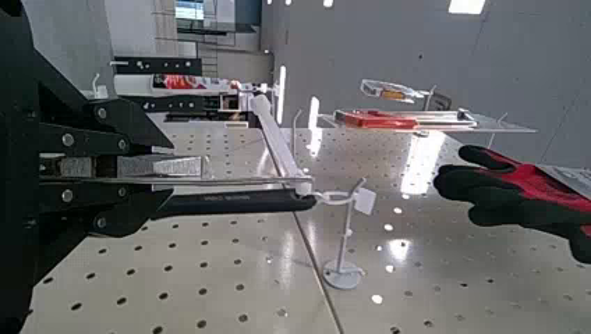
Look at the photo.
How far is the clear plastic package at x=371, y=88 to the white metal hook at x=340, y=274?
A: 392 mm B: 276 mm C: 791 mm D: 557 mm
A
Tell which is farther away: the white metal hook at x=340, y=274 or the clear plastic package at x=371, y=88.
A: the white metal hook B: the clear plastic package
B
